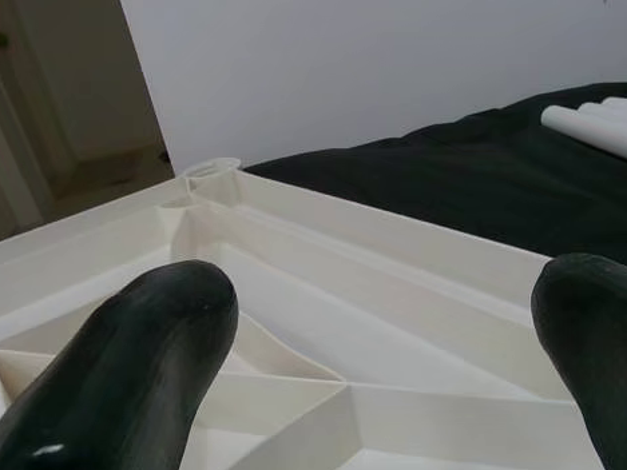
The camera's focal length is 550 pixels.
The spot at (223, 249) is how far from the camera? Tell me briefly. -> I'd estimate 16.7 inches.
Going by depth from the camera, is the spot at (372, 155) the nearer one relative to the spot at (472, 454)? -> No
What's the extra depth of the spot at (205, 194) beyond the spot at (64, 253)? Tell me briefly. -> The gap is 3.5 inches.
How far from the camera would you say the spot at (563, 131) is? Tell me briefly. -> Approximately 21.0 inches.
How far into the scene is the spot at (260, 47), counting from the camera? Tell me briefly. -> It's roughly 20.1 inches from the lens.
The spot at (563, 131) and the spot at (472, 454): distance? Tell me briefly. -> It comes to 17.0 inches.
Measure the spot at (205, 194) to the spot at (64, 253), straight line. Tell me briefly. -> Approximately 5.2 inches.
